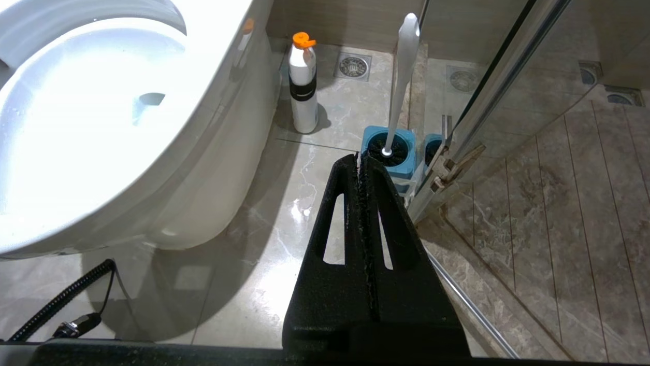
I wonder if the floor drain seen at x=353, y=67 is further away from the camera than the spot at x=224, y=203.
yes
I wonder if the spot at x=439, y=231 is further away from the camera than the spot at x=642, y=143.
no
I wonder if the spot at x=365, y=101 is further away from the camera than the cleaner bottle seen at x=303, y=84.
yes
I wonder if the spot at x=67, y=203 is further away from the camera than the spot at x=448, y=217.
no
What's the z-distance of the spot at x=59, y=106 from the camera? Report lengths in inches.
roughly 20.5 inches
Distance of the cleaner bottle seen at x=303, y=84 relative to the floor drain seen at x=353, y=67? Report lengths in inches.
roughly 12.7 inches
